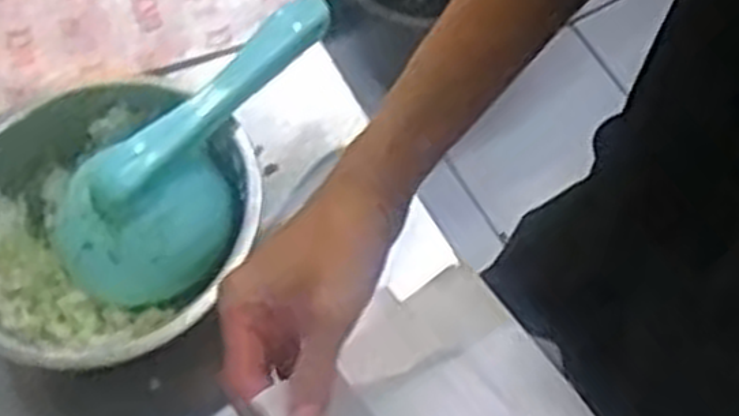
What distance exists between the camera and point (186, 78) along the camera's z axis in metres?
0.728

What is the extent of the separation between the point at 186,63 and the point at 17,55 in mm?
110

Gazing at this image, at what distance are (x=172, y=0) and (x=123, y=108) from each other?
0.442ft

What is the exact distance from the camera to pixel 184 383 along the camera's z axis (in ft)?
2.130

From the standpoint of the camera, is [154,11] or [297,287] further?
[154,11]

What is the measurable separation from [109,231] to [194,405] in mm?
115

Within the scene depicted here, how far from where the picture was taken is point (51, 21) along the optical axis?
754mm

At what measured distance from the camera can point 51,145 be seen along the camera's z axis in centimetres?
64.7

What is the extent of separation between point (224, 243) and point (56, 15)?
243 millimetres

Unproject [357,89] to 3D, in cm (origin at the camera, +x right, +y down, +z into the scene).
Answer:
(-0.7, -8.0, 72.5)

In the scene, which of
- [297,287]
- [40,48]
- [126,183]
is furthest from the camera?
[40,48]

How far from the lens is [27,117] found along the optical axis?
64.1 cm

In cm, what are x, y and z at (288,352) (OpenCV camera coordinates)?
(-3.8, 6.8, 53.1)

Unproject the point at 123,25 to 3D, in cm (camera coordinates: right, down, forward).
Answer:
(-16.7, -12.6, 75.1)

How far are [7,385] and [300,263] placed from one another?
229 mm

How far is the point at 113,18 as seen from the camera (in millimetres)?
754

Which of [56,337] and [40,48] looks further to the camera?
[40,48]

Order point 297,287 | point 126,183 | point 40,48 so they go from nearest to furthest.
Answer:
point 297,287, point 126,183, point 40,48

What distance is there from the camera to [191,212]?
0.612m

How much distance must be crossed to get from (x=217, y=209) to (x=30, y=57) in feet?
0.691

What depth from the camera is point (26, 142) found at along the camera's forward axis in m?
0.642

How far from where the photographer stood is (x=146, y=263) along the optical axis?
1.981 feet
